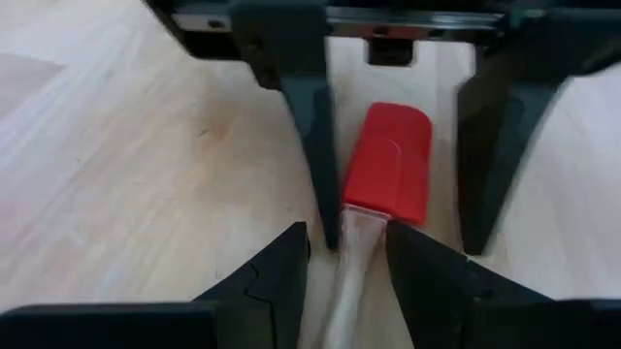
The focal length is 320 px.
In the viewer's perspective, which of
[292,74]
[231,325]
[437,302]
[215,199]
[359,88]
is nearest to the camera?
[231,325]

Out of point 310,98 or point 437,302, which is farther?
point 310,98

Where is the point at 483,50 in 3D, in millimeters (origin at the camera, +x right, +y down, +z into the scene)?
(61, -46, 112)

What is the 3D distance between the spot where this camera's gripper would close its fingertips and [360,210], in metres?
0.01

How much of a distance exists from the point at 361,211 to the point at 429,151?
40mm

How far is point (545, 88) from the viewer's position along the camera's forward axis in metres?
0.09

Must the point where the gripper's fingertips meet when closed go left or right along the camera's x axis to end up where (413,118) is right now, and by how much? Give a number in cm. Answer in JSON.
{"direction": "right", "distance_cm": 3.3}

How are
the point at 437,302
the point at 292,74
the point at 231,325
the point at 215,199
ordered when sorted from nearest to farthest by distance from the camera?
1. the point at 231,325
2. the point at 437,302
3. the point at 292,74
4. the point at 215,199

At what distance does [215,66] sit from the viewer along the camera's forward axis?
16.2 cm

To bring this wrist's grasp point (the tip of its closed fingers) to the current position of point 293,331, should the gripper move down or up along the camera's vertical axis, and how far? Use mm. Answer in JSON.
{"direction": "down", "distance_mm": 20}

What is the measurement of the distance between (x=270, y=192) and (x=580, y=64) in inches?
4.19

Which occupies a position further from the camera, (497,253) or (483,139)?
(497,253)

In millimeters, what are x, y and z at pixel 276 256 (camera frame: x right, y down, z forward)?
(-9, 20, 78)

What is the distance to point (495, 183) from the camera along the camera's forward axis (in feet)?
0.33

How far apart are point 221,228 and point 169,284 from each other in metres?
0.03

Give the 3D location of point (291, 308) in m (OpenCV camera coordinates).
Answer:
(-0.005, 0.032, 0.077)

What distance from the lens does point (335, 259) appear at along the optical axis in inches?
4.29

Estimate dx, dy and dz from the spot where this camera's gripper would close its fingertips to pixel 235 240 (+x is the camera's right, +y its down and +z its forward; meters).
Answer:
(-0.038, 0.003, 0.001)

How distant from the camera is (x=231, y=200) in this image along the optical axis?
12.0 centimetres

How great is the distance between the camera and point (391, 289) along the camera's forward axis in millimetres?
104

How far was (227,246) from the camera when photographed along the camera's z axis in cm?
11.0

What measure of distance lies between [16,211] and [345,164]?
126mm

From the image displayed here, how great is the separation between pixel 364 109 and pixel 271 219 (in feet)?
0.25

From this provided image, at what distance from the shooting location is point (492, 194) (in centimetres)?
10.1

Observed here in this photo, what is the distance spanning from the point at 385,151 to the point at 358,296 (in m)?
0.06

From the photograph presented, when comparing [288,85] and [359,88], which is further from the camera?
[359,88]

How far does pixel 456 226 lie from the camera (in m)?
0.12
